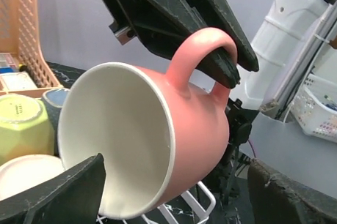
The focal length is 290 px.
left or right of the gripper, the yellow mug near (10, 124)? Left
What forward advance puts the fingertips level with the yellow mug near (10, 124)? About 9.8cm
